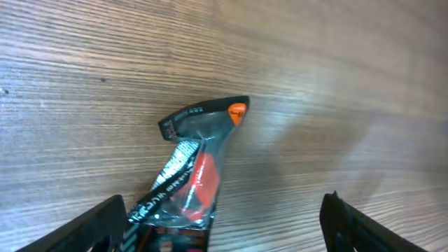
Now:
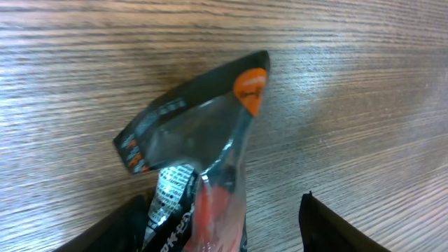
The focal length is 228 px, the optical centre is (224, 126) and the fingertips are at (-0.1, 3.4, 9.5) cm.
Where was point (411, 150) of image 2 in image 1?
[349, 176]
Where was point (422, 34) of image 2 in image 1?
[352, 100]
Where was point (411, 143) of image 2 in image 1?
[348, 171]
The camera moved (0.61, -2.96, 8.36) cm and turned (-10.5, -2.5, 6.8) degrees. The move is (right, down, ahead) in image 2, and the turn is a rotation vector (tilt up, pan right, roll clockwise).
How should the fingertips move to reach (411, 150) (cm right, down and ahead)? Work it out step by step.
In image 1: (349, 176)
Lens distortion: small
With the camera's turn undone = (349, 176) rotated by (10.5, 2.5, -6.8) degrees = (363, 119)
Shift in x = 363 - 411 = -48 px
Pixels from centre = 363 - 224 = 139 px
Depth = (focal length · move right - pixels from centre · move ahead) / shift = (228 · 0.61 - 139 · 8.36) / (-48) = (139.08 - 1162.04) / (-48) = -1022.96 / (-48) = 21.3 cm
Right of the camera ≈ 17.8 cm
Down from the camera ≈ 2.2 cm
From the fingertips = (right, down, depth) - fingertips = (17.8, 2.2, 21.3) - (-0.1, 3.4, 9.5) = (17.9, -1.2, 11.8) cm
If I closed now, would that point be between the fingertips? no
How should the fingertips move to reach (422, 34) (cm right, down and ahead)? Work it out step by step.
In image 1: (352, 100)
Lens distortion: small
With the camera's turn undone = (352, 100) rotated by (10.5, 2.5, -6.8) degrees = (365, 38)
Shift in x = 365 - 422 = -57 px
Pixels from centre = 365 - 224 = 141 px
Depth = (focal length · move right - pixels from centre · move ahead) / shift = (228 · 0.61 - 141 · 8.36) / (-57) = (139.08 - 1178.76) / (-57) = -1039.68 / (-57) = 18.2 cm
Right of the camera ≈ 16.0 cm
Down from the camera ≈ -7.4 cm
From the fingertips = (right, down, depth) - fingertips = (16.0, -7.4, 18.2) - (-0.1, 3.4, 9.5) = (16.1, -10.8, 8.7) cm
If I closed now, would that point be between the fingertips? no
